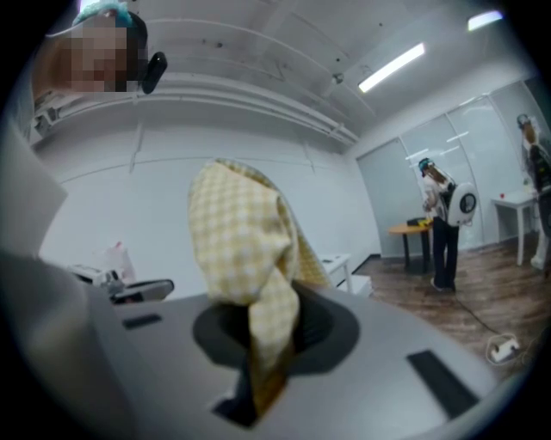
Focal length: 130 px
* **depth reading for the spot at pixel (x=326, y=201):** 2.16 m
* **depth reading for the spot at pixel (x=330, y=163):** 2.54 m
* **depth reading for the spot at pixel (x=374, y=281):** 1.71 m
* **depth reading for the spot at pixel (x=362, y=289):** 1.34 m
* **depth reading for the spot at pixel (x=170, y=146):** 1.11 m
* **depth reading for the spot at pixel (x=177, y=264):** 0.96 m
